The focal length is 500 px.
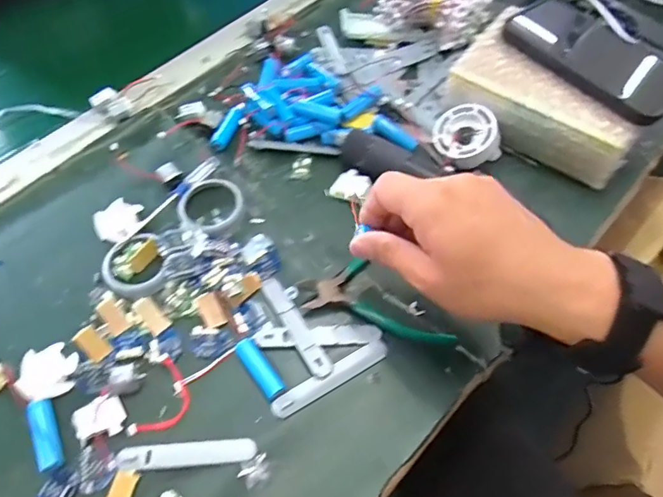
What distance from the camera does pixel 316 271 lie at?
0.420 meters

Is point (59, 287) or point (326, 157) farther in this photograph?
point (326, 157)

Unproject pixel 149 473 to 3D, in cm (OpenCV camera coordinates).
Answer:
(-12.3, 15.2, 33.5)

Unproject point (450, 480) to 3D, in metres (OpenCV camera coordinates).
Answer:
(0.129, 0.252, 0.556)

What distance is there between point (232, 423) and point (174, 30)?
0.703 m

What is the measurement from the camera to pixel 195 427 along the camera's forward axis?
0.353m

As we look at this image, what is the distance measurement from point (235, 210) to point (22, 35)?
58.2 cm

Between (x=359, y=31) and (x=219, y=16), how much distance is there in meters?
0.348

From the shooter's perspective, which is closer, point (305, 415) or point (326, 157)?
point (305, 415)

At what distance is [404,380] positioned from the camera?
37.9 centimetres

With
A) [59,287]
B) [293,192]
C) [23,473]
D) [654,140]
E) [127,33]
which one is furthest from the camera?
[127,33]

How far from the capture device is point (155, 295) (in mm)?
404

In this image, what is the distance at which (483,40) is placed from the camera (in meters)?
0.504

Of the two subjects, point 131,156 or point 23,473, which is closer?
point 23,473

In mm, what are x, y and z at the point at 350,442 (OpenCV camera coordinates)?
(13, 138, 360)

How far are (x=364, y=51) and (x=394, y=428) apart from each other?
0.396 m

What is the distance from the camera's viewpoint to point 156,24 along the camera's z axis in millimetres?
816

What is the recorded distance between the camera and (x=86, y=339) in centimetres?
38.0

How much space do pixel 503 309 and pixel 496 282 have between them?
17 millimetres

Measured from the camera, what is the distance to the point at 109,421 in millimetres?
345

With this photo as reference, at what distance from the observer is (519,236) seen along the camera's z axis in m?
0.292

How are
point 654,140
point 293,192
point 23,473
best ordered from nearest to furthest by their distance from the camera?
point 23,473 → point 293,192 → point 654,140

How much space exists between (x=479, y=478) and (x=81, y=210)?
0.482 m
